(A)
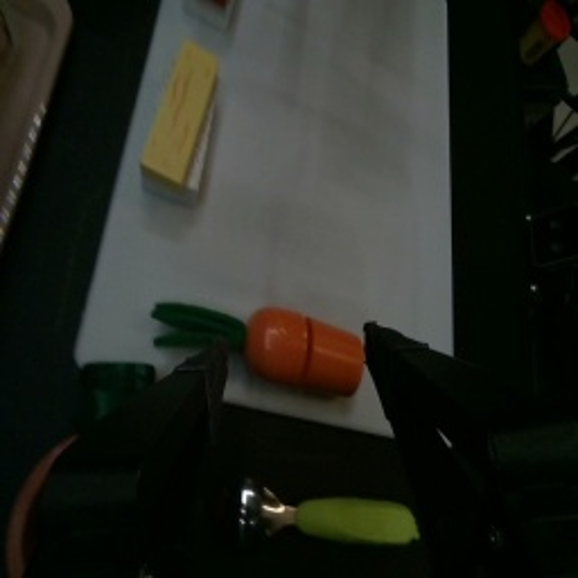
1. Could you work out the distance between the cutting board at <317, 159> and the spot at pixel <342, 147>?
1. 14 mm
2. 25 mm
2
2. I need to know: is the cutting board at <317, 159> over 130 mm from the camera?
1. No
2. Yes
2
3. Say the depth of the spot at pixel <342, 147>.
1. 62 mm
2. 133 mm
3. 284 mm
3
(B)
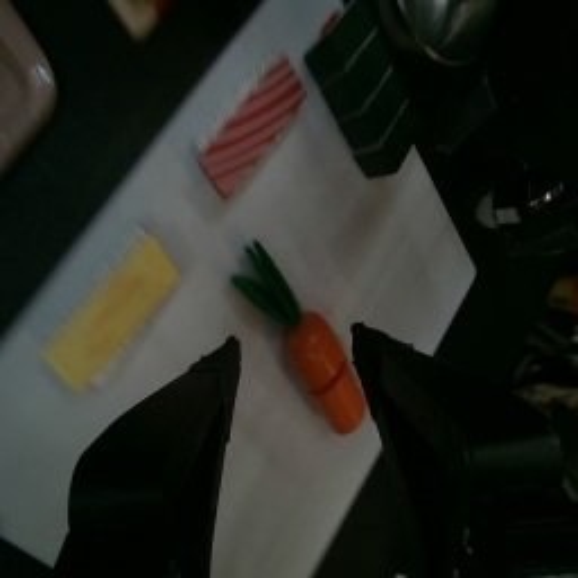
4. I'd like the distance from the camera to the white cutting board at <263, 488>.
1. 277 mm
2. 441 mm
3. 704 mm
1
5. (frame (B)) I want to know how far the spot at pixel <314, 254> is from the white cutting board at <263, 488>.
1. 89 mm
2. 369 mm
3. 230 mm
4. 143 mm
4
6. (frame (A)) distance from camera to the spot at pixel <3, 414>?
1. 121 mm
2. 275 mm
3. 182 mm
3
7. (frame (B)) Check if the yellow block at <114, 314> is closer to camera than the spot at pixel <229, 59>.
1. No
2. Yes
2
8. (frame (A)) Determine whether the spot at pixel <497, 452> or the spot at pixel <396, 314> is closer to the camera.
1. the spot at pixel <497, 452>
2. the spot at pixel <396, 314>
1
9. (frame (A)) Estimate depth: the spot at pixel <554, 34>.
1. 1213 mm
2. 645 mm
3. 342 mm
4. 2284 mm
2
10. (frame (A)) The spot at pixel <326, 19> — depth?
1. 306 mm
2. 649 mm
1
